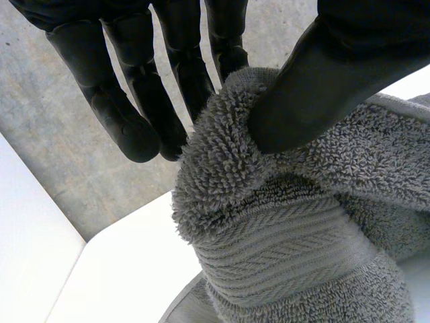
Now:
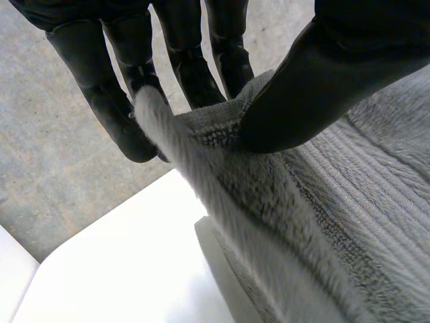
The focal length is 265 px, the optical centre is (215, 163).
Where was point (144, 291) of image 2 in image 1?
[152, 276]
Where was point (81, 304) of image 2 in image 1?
[111, 279]
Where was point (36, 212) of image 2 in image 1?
[86, 203]
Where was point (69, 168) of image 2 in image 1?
[112, 170]
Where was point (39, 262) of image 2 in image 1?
[86, 242]
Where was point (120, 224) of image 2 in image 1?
[147, 220]
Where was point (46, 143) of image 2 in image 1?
[95, 150]
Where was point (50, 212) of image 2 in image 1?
[95, 204]
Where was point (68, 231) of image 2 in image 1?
[109, 220]
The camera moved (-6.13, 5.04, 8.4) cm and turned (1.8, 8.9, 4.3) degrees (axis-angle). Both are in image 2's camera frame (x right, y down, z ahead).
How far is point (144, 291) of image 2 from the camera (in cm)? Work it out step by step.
Match in image 1: (152, 276)
Lens distortion: small
Corrected for the turn = (152, 276) rotated by (-1.8, -8.9, -4.3) degrees = (115, 298)
Parallax in x = 115 - 144 = -29 px
Pixels from centre = 115 - 215 = -100 px
Depth = (focal length * move right - pixels from centre * move ahead) / parallax = (265 * (-6.13) - (-100) * 8.4) / (-29) = (-1624.45 - (-840)) / (-29) = -784.45 / (-29) = 27.1 cm
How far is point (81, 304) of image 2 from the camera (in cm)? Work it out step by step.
Match in image 1: (111, 279)
Lens distortion: small
Corrected for the turn = (111, 279) rotated by (-1.8, -8.9, -4.3) degrees = (68, 308)
Parallax in x = 68 - 81 = -13 px
Pixels from centre = 68 - 215 = -147 px
Depth = (focal length * move right - pixels from centre * move ahead) / parallax = (265 * (-6.13) - (-147) * 8.4) / (-13) = (-1624.45 - (-1234.8)) / (-13) = -389.65 / (-13) = 30.0 cm
